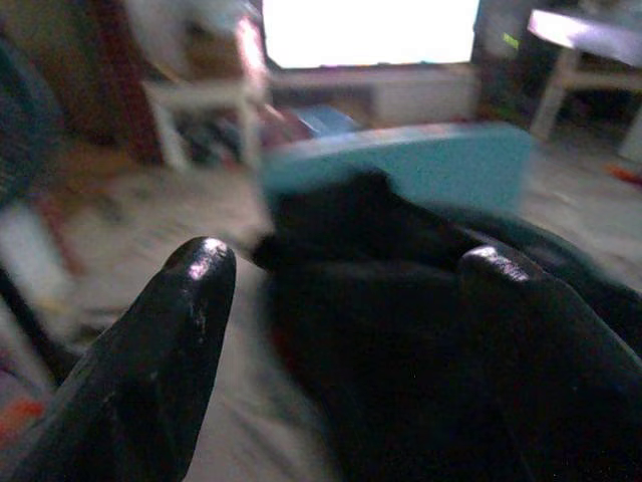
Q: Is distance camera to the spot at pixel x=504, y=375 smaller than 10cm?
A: Yes.
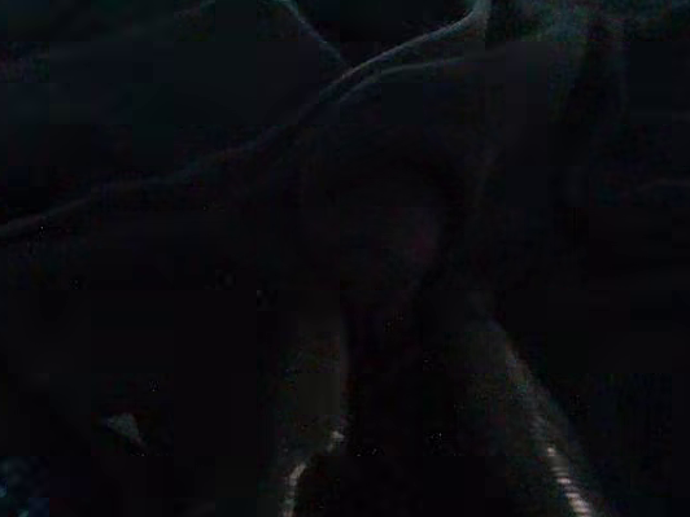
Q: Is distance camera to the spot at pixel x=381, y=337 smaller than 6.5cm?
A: No.
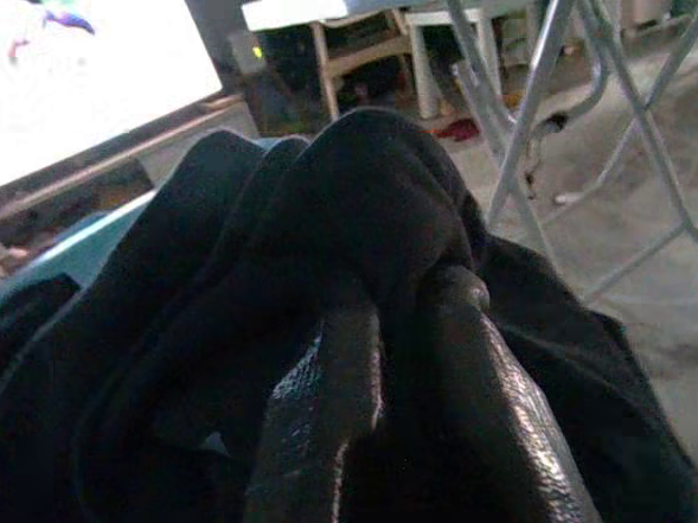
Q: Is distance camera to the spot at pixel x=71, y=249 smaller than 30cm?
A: No.
